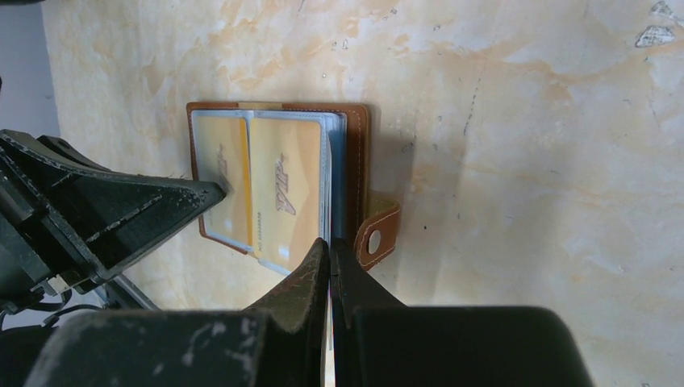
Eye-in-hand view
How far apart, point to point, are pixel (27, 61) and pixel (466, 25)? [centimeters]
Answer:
About 62.8 centimeters.
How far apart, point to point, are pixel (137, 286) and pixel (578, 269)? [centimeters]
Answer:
About 44.7 centimeters.
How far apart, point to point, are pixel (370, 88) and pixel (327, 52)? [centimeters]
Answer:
About 3.2 centimeters.
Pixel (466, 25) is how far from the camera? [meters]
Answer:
About 0.131 meters.
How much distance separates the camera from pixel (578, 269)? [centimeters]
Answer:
About 12.1 centimeters.
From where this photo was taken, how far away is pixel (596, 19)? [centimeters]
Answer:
About 10.6 centimeters.
